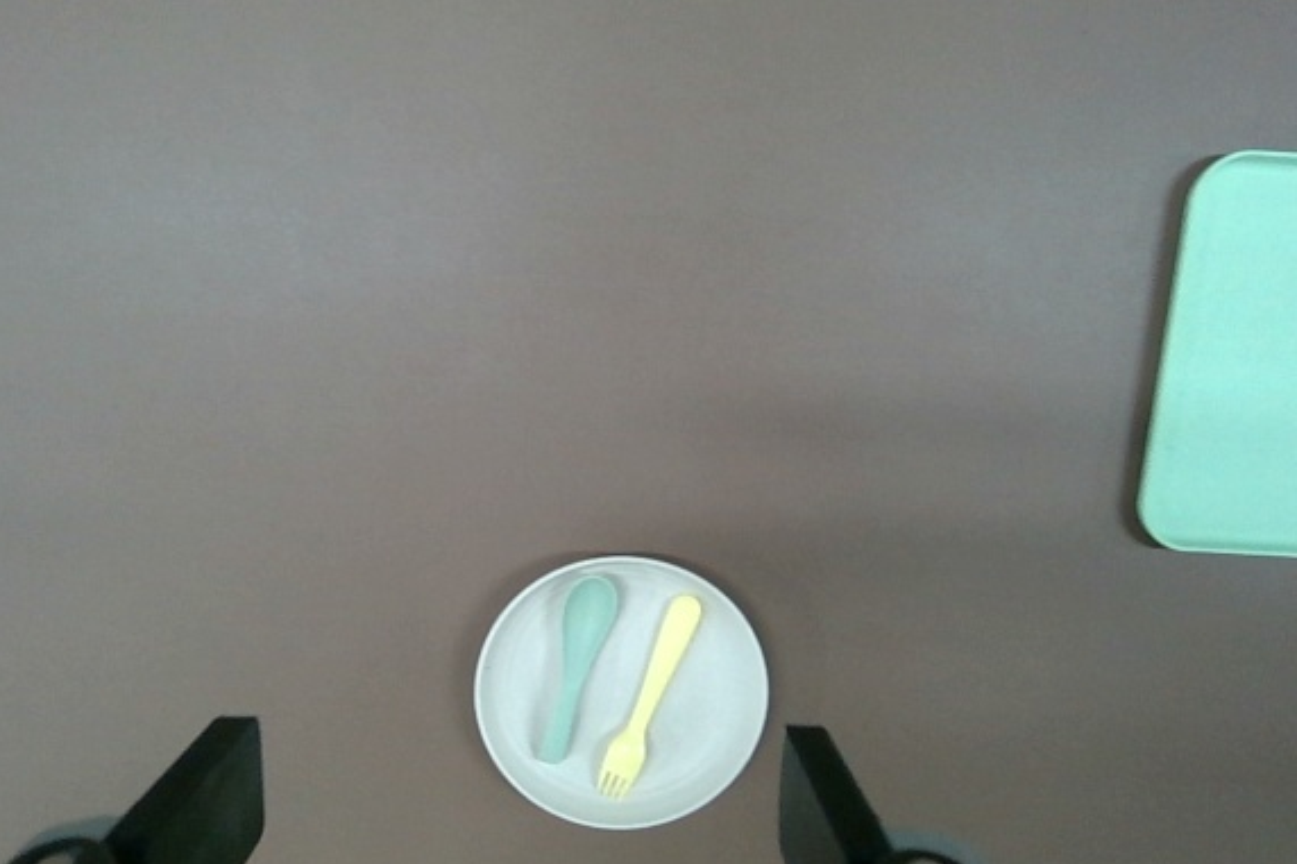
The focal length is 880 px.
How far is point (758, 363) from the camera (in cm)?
58.8
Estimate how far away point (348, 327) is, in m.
0.58
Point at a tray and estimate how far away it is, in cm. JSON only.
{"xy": [1227, 354], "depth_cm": 58.8}
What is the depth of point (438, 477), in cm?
59.7
